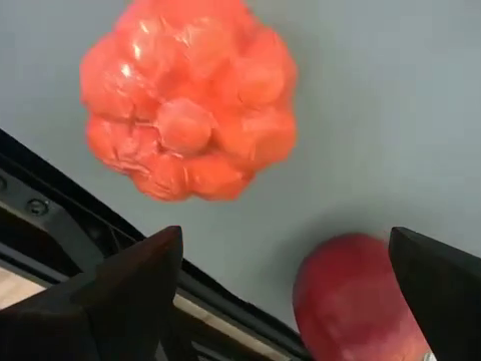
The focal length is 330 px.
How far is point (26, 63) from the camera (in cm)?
12.8
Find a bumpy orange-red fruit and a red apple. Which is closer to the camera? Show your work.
Bumpy orange-red fruit: pixel (186, 95), depth ≈ 9.5 cm
Red apple: pixel (351, 295), depth ≈ 15.1 cm
Comparison: 9.5 < 15.1
Closer: bumpy orange-red fruit
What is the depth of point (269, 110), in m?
0.100
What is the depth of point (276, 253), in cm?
20.5
